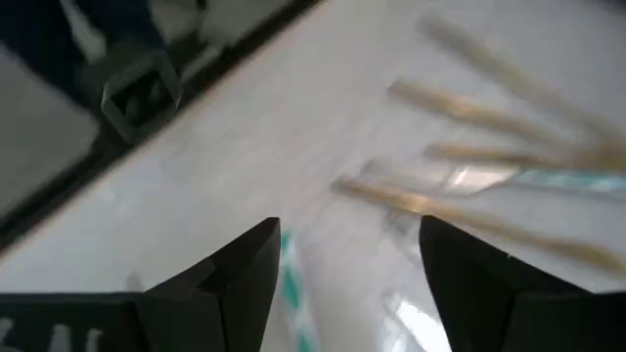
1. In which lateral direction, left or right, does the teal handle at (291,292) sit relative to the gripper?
left
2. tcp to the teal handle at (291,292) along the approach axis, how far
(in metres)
0.065
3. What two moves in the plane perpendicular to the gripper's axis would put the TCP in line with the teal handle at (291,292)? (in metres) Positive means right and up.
[-0.026, -0.082]
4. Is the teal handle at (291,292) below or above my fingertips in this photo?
below
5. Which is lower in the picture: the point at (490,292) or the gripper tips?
the point at (490,292)
